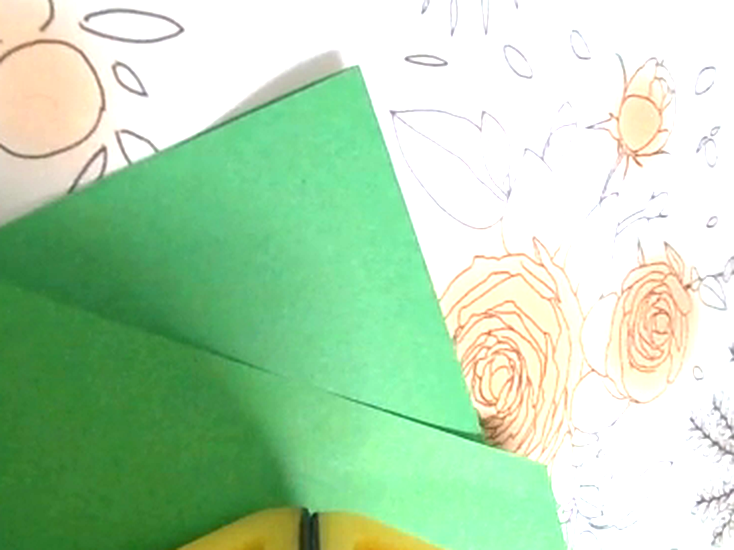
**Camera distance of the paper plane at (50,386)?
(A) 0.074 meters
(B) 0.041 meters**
A

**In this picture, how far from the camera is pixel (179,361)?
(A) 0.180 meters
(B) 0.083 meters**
B

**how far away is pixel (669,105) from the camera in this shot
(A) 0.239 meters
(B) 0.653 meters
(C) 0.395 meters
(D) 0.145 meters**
D

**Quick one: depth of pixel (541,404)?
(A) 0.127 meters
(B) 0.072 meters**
A

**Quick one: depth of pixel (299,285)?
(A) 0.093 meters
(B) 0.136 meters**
A

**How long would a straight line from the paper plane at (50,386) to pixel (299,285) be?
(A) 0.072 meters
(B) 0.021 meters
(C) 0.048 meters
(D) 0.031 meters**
D

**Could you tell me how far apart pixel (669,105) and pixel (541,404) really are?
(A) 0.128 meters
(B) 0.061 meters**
B

